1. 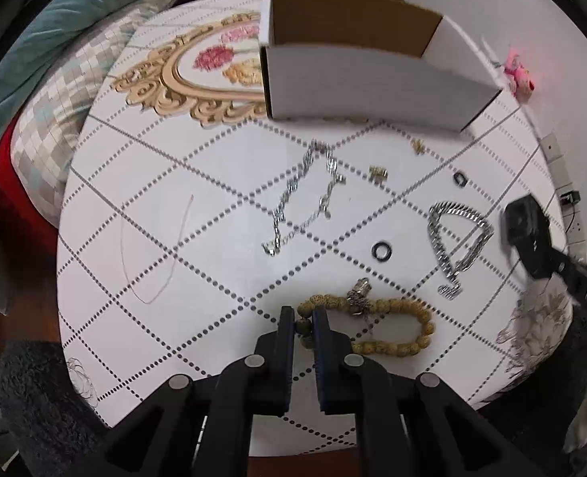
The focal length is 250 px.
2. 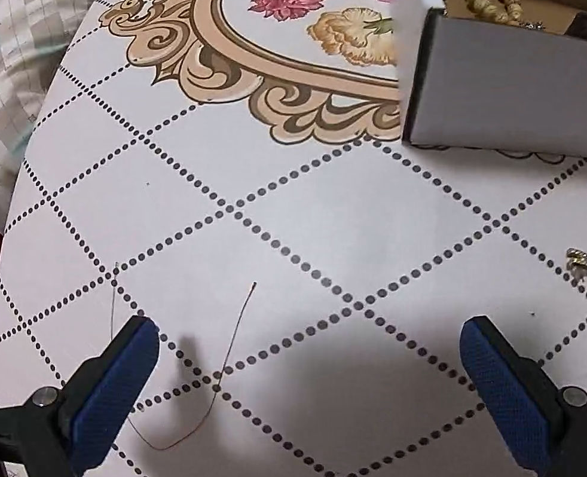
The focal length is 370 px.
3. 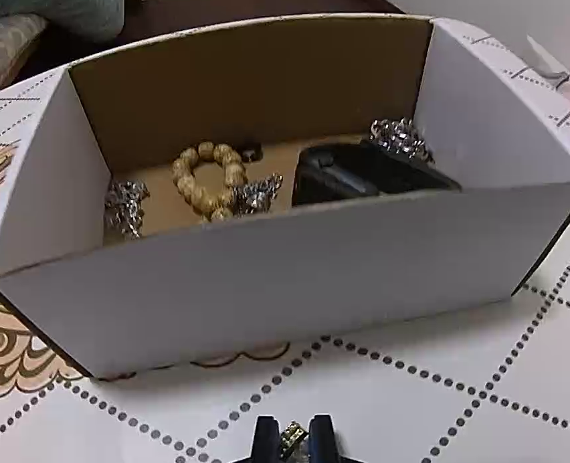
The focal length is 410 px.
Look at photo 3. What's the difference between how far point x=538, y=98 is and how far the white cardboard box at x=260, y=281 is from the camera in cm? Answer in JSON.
{"value_cm": 16.3}
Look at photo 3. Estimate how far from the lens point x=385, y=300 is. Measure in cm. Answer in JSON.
{"value_cm": 13.4}
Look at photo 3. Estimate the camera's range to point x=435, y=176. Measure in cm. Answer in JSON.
{"value_cm": 17.3}
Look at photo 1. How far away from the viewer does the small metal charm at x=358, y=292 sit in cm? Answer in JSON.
{"value_cm": 14.9}
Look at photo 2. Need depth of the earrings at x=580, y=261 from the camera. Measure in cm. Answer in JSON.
{"value_cm": 11.7}
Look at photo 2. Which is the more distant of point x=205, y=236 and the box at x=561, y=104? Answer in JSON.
{"value": "point x=205, y=236"}
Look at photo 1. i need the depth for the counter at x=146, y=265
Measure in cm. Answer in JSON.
{"value_cm": 15.0}
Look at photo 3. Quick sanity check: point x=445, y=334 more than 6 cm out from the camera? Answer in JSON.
{"value": true}
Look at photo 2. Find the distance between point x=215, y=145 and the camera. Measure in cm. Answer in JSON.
{"value_cm": 15.5}
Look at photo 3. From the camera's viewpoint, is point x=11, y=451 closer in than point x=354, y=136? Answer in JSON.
{"value": true}
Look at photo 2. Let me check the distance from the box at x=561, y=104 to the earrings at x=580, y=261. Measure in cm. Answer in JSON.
{"value_cm": 6.6}
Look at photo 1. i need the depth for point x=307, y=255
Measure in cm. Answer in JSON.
{"value_cm": 15.4}
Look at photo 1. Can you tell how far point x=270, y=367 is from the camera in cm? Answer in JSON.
{"value_cm": 7.2}
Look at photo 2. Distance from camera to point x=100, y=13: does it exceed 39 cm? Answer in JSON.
{"value": false}
